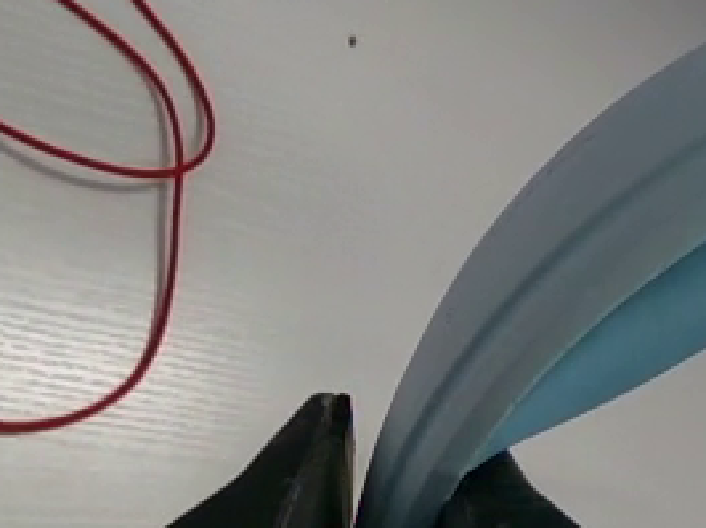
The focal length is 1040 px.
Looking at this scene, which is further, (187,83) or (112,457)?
(187,83)

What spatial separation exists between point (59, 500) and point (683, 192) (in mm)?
277

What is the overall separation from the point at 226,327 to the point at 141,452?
0.055 meters

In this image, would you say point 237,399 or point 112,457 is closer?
point 112,457

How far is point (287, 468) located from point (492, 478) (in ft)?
0.073

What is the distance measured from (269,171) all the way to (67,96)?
3.17 inches

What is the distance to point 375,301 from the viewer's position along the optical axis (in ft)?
1.371

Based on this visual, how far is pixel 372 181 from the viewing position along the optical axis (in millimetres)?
435

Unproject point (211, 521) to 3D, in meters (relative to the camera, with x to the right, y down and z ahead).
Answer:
(-0.013, 0.024, 0.098)

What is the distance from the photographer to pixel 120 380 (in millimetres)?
344

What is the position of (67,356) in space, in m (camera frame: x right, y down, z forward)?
(-0.090, 0.030, 0.335)

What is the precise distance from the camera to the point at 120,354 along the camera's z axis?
34.7 cm

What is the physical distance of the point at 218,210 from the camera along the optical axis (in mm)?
386

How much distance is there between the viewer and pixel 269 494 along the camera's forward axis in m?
0.105

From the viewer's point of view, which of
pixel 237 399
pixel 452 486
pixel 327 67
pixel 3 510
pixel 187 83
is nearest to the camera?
pixel 452 486

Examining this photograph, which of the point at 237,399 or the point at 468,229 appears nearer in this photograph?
the point at 237,399

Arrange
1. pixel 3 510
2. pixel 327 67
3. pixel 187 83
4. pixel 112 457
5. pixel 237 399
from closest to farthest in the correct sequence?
pixel 3 510, pixel 112 457, pixel 237 399, pixel 187 83, pixel 327 67

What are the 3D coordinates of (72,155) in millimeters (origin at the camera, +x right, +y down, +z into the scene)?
(-92, -35, 351)

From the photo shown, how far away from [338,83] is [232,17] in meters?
0.052

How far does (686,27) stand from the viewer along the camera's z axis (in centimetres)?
63.1

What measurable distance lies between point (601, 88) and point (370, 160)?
0.180 metres

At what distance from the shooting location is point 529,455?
445 millimetres

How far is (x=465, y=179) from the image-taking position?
18.51 inches
